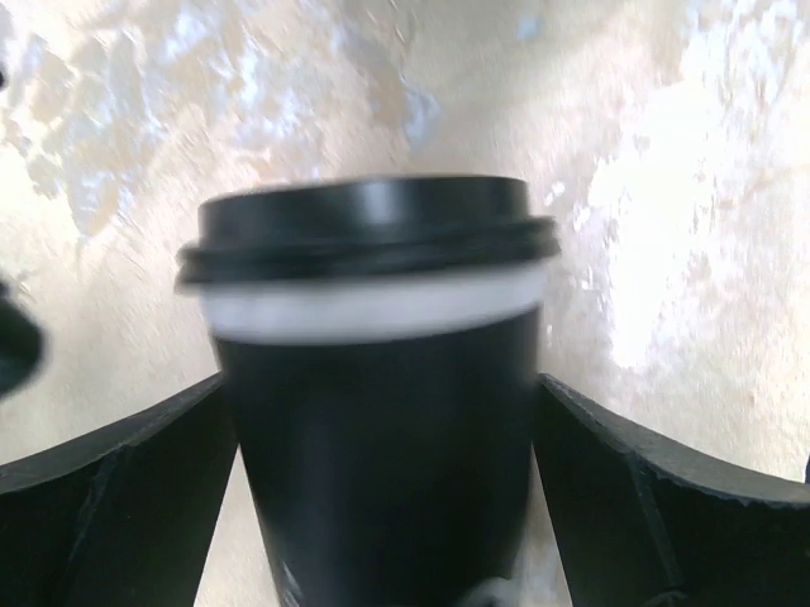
(1) distance gripper fingertips→the black lid at (375, 226)?
[A] 7 cm
[B] 3 cm
[C] 5 cm
Solution: [A] 7 cm
